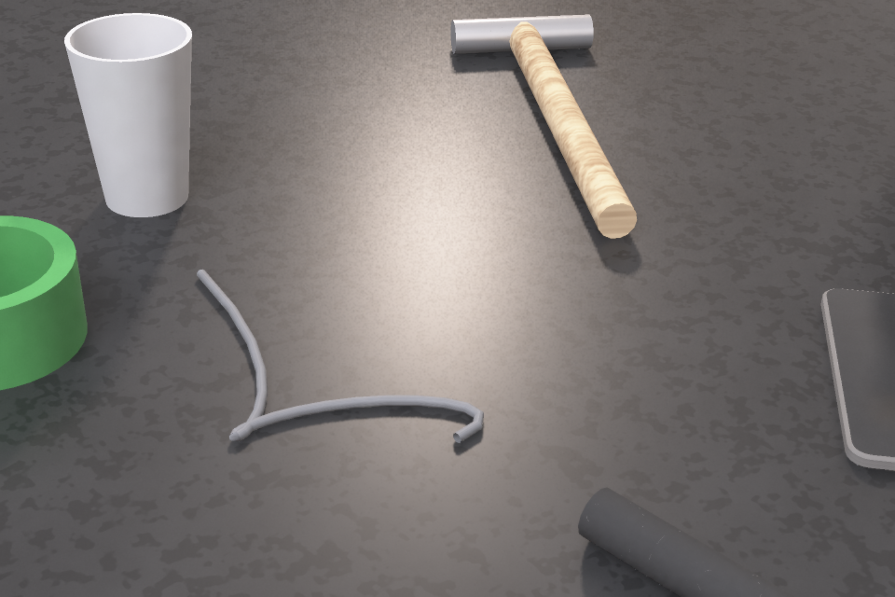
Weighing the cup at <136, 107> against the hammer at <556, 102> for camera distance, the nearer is the cup.
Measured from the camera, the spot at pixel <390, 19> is 1123mm away.
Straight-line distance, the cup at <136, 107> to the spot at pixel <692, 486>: 392mm.
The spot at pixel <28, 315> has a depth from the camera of 679mm.
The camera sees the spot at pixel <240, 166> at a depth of 900mm.
